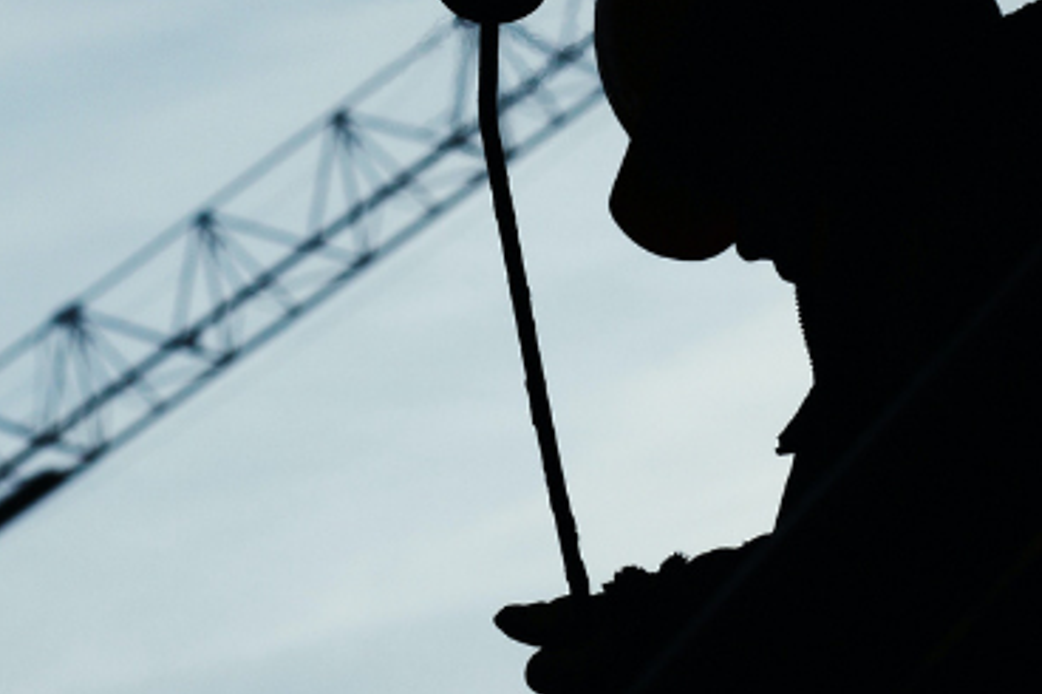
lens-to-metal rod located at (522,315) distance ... 2.0 m
